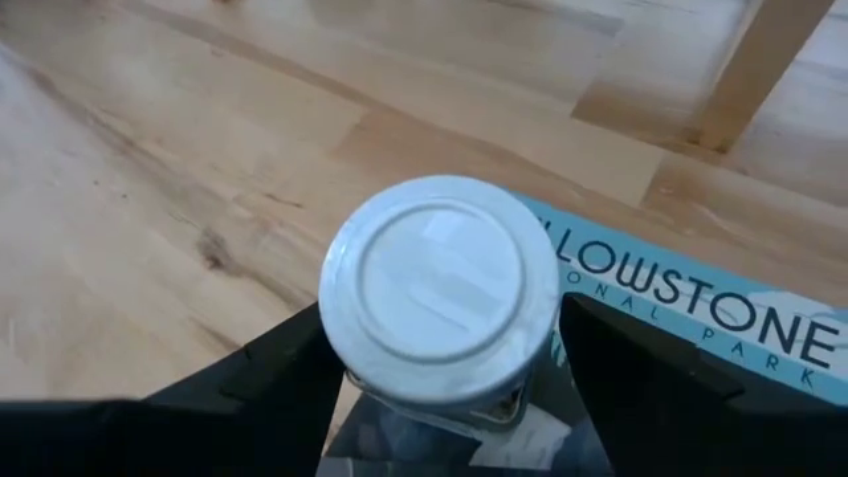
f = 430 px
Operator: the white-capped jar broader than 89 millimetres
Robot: no
